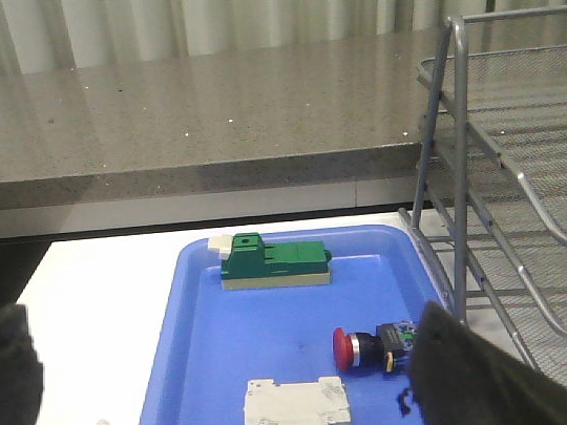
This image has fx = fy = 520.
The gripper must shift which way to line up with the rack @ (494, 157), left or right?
Right.
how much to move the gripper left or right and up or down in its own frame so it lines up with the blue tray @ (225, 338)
Left: 1 mm / down: 200 mm.
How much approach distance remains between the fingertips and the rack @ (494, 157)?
Approx. 262 mm.
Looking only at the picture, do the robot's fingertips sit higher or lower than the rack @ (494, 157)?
Lower.
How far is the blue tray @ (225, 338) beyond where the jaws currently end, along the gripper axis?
Approx. 334 mm.
